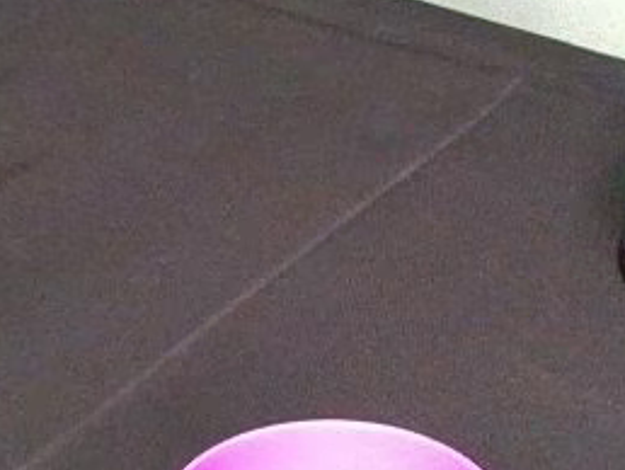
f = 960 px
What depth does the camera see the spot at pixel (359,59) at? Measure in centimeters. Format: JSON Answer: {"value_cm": 46.6}
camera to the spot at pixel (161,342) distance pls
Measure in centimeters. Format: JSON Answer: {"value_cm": 32.4}
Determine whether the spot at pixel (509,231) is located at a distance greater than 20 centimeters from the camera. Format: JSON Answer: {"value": true}
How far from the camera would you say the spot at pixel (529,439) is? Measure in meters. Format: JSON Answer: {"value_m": 0.279}
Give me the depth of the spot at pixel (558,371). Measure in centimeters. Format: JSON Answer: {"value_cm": 29.8}
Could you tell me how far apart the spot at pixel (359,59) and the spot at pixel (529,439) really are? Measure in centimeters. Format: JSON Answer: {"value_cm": 24.0}
